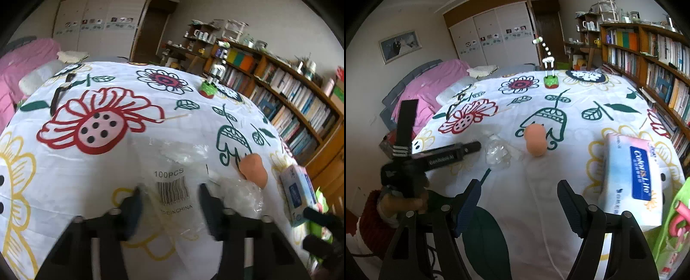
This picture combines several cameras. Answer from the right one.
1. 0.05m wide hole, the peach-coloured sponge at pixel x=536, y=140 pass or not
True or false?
true
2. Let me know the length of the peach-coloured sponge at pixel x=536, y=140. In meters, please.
0.055m
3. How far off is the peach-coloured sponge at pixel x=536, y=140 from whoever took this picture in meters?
0.205m
